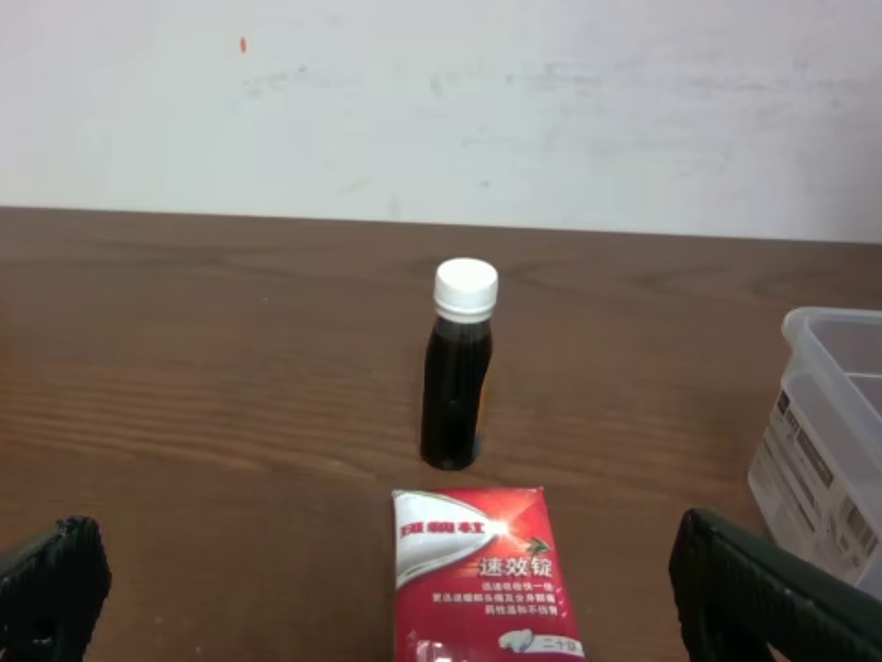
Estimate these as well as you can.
> Do you agree or disagree: the gripper isn't to the left of the red packet at (484, 605) in the wrist camera image.
disagree
> To extend this photo's scene beyond the white cap at (467, 276), continuing away from the gripper, should I add canvas on the left or right edge?
right
> If this photo were mirrored left to right, would the container at (855, 467) end up on the right half?
no
